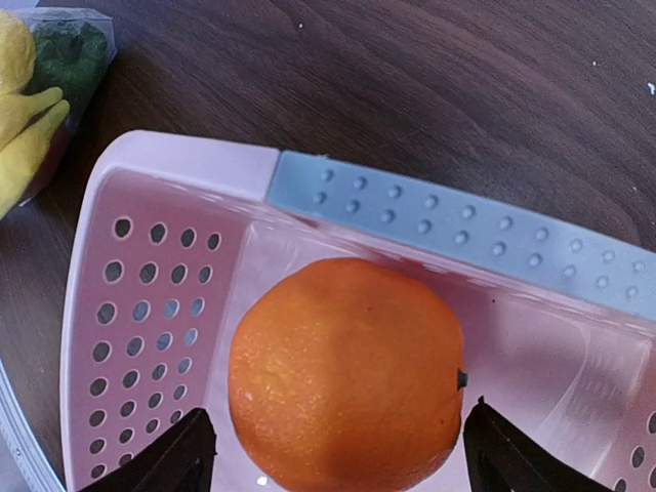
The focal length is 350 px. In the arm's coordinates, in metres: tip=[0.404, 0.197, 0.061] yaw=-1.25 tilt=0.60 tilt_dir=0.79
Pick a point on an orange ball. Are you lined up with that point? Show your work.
Orange ball: pixel (346, 375)
Going straight down, the gripper lands at: (338, 430)
Offset right in the picture ≈ 0.010 m
Offset up in the picture ≈ 0.024 m
Picture right, in the arm's axes = (cos(yaw), sin(yaw)) = (cos(-1.25), sin(-1.25)) = (0.315, -0.949)
Picture up, in the arm's axes = (-sin(yaw), cos(yaw)) = (0.949, 0.315)
Move = offset right × picture right + offset up × picture up = 0.010 × (0.315, -0.949) + 0.024 × (0.949, 0.315) = (0.026, -0.002) m
Goal = tip + move = (0.404, 0.197) + (0.026, -0.002) = (0.430, 0.195) m
Distance to move = √(0.026² + (-0.002)²) = 0.026 m
Lined up (within 0.02 m)? 0.026 ≥ 0.02, so no
